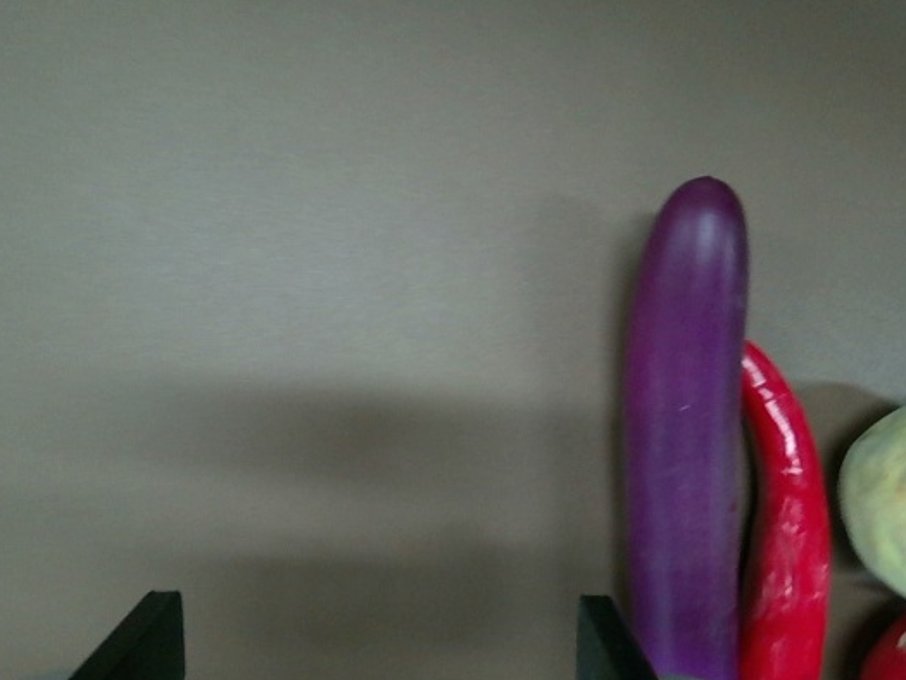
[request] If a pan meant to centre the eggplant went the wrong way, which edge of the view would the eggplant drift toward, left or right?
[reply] Right.
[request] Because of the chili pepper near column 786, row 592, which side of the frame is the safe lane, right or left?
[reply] Left.
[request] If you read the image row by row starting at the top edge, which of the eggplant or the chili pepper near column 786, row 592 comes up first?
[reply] The eggplant.
